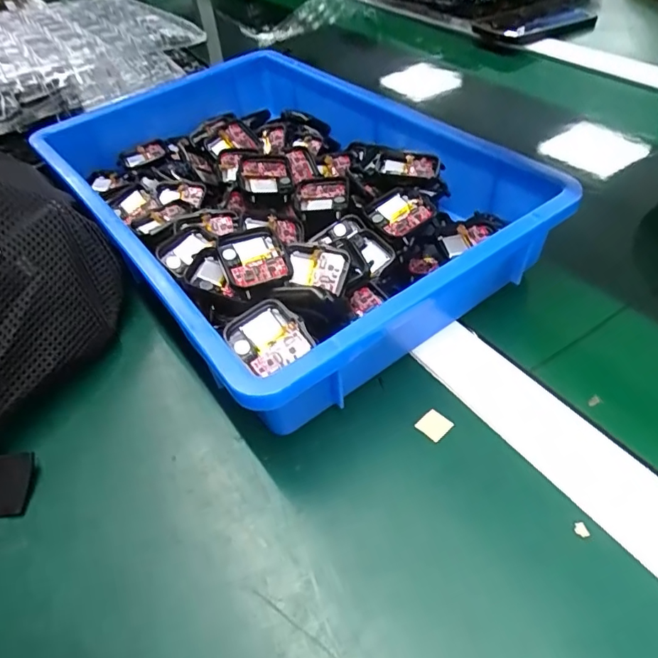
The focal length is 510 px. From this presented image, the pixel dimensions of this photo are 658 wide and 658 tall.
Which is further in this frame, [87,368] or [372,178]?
[372,178]

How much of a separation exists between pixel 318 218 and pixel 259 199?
47 mm

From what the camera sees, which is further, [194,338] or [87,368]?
[87,368]

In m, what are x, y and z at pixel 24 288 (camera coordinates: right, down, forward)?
(-0.177, -0.023, 0.297)

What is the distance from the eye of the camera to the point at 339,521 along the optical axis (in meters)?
0.253

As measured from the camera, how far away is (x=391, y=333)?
265 mm

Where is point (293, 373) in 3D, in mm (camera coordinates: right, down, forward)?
(-16, 20, 234)

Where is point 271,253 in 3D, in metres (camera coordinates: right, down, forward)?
(-0.034, -0.044, 0.299)

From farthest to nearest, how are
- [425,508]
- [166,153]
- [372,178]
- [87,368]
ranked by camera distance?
[166,153], [372,178], [87,368], [425,508]

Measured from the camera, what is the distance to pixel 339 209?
1.115 ft

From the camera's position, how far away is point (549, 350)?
0.319 meters

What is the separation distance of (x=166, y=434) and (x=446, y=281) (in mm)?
180

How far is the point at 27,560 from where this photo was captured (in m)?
0.252

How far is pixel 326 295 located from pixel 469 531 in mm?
134

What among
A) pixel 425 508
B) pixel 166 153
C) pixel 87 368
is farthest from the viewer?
pixel 166 153

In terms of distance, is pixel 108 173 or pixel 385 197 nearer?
pixel 385 197

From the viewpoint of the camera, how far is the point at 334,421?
288mm

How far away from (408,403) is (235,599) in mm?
134

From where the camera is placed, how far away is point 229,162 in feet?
1.392

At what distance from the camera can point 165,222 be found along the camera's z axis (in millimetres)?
357

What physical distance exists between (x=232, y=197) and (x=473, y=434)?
0.222 m

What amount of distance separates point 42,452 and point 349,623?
0.629 ft

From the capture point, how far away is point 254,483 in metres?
0.267
